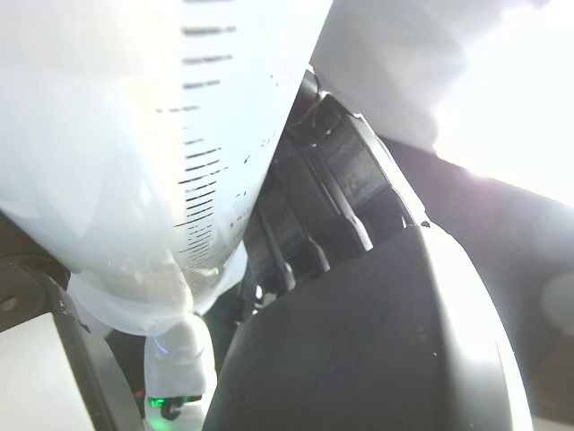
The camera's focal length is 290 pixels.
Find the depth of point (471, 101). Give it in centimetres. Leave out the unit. 35.4
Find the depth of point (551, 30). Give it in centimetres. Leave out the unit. 28.6
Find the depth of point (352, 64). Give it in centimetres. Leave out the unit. 37.4
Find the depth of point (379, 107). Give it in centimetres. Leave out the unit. 40.3
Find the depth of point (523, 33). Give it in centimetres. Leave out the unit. 29.2
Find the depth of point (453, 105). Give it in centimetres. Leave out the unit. 36.5
